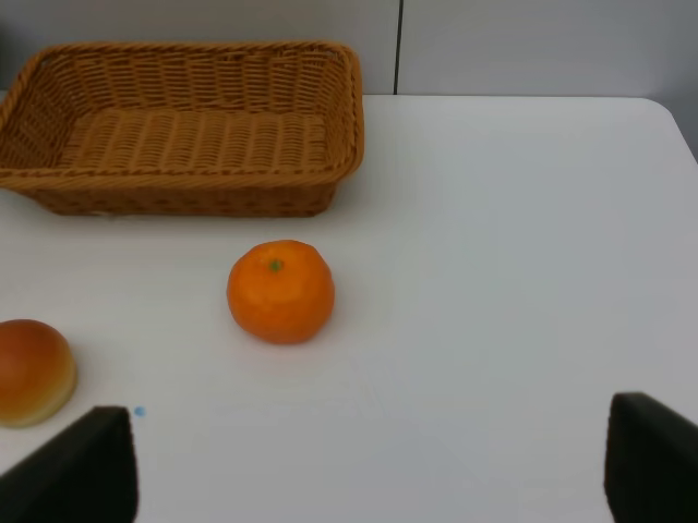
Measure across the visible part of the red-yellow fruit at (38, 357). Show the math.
Actual size: about 6.1 cm
Endpoints: (38, 321), (38, 423)
Apparent size = 423 - 321 = 102 px
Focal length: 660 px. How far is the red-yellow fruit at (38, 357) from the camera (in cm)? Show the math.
Depth = focal length * actual size / apparent size = 660 * 6.1 / 102 = 39.5 cm
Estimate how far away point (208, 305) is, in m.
0.477
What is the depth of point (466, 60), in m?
0.623
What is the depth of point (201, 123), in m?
0.612
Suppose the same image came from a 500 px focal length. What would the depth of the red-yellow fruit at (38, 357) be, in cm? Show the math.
Depth = focal length * actual size / apparent size = 500 * 6.1 / 102 = 29.9 cm
